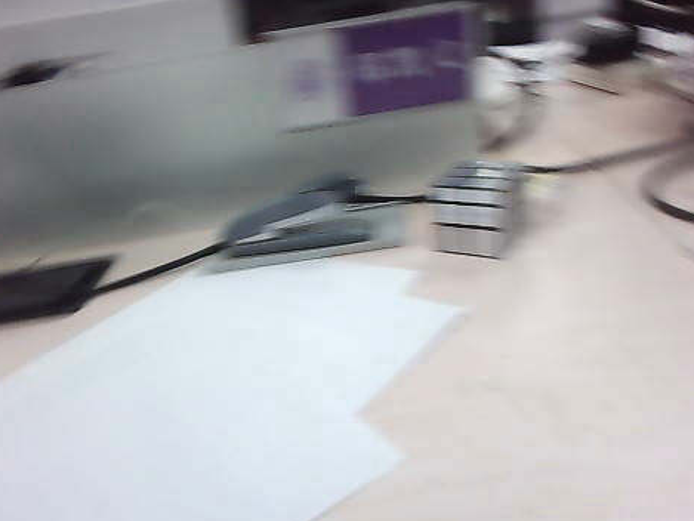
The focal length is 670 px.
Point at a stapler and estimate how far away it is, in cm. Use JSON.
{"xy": [327, 219], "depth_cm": 58.5}
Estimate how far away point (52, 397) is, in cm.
45.0
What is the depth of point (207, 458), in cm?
36.5
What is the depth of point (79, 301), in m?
0.574
